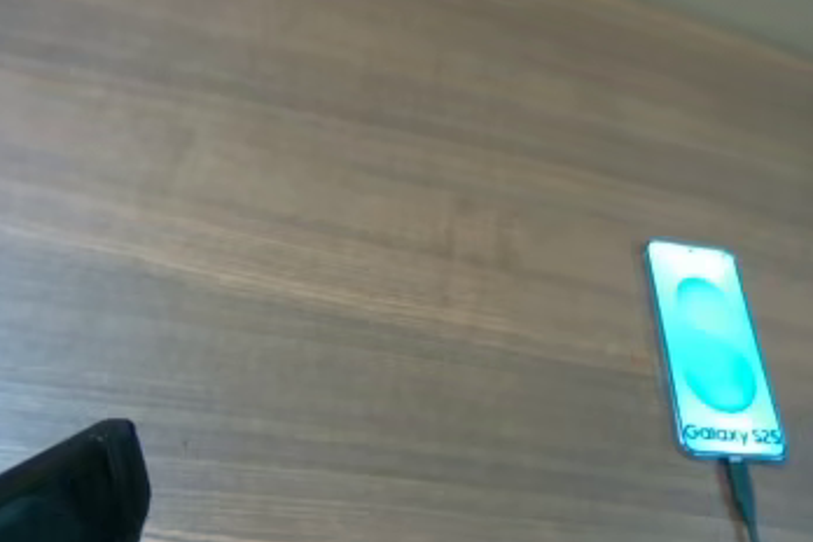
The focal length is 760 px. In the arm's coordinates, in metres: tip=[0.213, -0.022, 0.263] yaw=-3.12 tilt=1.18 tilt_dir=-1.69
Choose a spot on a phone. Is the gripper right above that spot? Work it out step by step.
Phone: at (730, 426)
Spot straight below the gripper: below the image
Error right in the image ≈ 0.227 m
Error up in the image ≈ 0.143 m
Image right, in the arm's axes = (cos(yaw), sin(yaw)) = (cos(-3.12), sin(-3.12)) = (-1.000, -0.022)
Image up, in the arm's axes = (-sin(yaw), cos(yaw)) = (0.022, -1.000)
Move = error right × image right + error up × image up = 0.227 × (-1.000, -0.022) + 0.143 × (0.022, -1.000) = (-0.224, -0.148) m
Goal = tip + move = (0.213, -0.022) + (-0.224, -0.148) = (-0.011, -0.170) m
Distance to move = √((-0.224)² + (-0.148)²) = 0.268 m
Lined up (within 0.02 m)? 0.268 ≥ 0.02, so no
